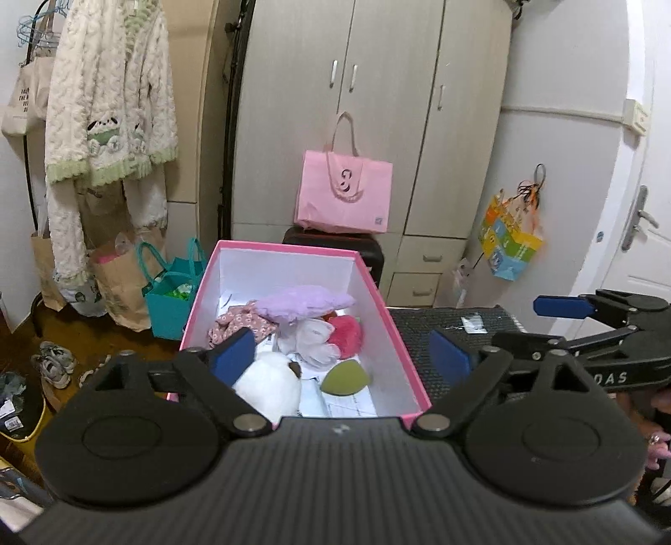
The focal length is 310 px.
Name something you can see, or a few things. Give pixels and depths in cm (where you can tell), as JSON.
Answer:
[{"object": "wardrobe", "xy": [378, 105], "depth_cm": 104.1}, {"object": "red plush", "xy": [348, 329], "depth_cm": 39.2}, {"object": "pink tote", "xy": [344, 197], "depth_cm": 105.4}, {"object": "pink box", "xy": [381, 339], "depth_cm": 33.6}, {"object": "floral cloth", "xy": [241, 325]}, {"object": "purple plush", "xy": [306, 302], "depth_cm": 37.0}]

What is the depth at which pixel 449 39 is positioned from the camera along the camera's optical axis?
3.095ft

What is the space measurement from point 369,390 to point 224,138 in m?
1.247

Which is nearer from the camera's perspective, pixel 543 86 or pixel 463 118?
pixel 543 86

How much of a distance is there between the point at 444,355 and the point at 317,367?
0.274 m

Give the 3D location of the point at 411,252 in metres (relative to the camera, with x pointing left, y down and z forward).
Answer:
(-0.320, -0.032, 1.361)

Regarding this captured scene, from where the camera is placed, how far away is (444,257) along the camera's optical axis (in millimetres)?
1410

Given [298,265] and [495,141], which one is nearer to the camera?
[298,265]

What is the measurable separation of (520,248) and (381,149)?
24.28 inches

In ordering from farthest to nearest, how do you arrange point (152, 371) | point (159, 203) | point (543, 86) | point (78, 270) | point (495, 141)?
point (495, 141), point (159, 203), point (543, 86), point (78, 270), point (152, 371)

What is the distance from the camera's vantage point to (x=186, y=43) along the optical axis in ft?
2.882

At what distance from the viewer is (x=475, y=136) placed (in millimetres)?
1156

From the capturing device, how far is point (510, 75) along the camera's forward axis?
3.478 feet

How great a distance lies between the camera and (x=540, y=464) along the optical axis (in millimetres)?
40

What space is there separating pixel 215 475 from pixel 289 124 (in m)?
1.116

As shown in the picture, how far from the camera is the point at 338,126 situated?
1.055m

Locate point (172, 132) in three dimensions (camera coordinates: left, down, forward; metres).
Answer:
(0.588, -0.451, 0.933)

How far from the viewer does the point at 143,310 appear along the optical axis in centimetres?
97.4
